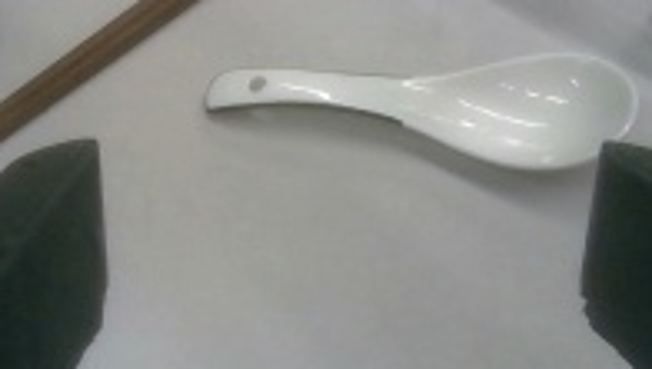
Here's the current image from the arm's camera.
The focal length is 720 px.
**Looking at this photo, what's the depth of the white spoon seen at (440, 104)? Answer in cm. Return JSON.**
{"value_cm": 23.0}

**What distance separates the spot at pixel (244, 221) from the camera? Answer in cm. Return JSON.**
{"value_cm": 22.7}

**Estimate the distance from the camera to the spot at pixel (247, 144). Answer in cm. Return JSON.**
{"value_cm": 23.9}

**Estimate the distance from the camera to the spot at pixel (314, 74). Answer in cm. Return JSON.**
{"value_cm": 23.6}

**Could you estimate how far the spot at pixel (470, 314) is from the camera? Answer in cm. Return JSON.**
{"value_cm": 21.0}

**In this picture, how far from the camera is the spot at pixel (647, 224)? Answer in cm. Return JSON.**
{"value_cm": 8.9}

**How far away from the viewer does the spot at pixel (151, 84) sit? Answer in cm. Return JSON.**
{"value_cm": 25.3}

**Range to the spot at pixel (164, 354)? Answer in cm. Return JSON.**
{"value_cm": 20.8}

